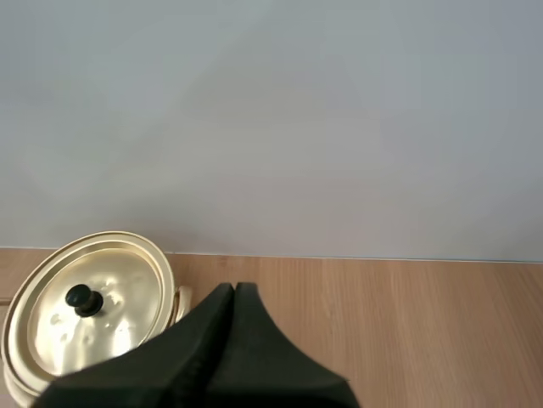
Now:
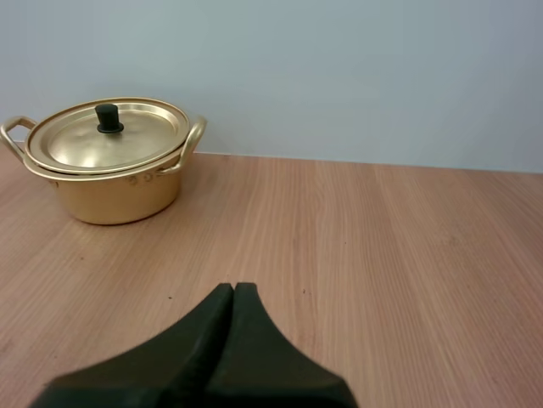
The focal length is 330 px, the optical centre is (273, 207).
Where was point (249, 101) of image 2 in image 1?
[239, 215]
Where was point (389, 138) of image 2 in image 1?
[406, 238]
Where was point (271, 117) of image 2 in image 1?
[268, 226]
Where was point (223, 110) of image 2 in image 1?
[212, 222]
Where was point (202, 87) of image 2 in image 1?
[183, 206]
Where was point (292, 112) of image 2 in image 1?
[290, 222]
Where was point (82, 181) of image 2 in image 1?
out of view
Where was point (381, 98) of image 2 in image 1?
[396, 209]
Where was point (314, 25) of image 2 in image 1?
[308, 153]
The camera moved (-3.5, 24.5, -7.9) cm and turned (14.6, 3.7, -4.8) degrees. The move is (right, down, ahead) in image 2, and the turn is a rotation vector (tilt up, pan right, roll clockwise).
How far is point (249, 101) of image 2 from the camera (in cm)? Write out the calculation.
Same point in image 1: (239, 215)
Lens distortion: small
With the camera's turn undone = (239, 215) rotated by (-14.6, -3.7, 4.8) degrees = (211, 298)
Shift in y = 298 - 101 = 197 px
Pixels from centre = 298 - 207 = 91 px
Depth = (focal length × move down - pixels from centre × move ahead) / shift = (330 × 24.5 - 91 × (-7.9)) / 197 = (8085 - (-718.9)) / 197 = 8803.9 / 197 = 44.7 cm
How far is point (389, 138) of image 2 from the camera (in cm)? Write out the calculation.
Same point in image 1: (406, 238)
Lens distortion: small
With the camera's turn undone = (406, 238) rotated by (-14.6, -3.7, 4.8) degrees = (382, 336)
Shift in y = 336 - 138 = 198 px
Pixels from centre = 336 - 207 = 129 px
Depth = (focal length × move down - pixels from centre × move ahead) / shift = (330 × 24.5 - 129 × (-7.9)) / 198 = (8085 - (-1019.1)) / 198 = 9104.1 / 198 = 46.0 cm
